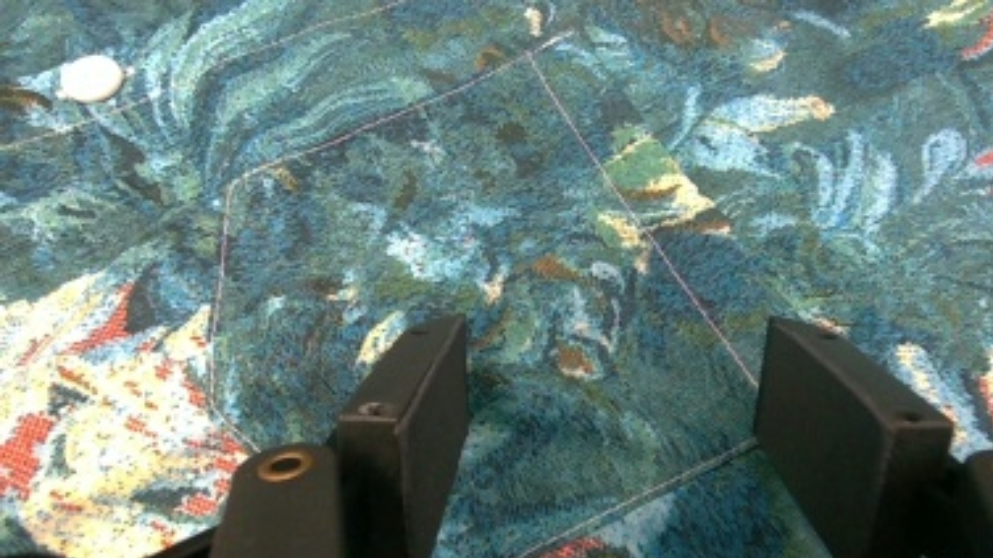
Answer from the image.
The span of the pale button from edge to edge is 15 millimeters.
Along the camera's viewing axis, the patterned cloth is 131 millimeters out.
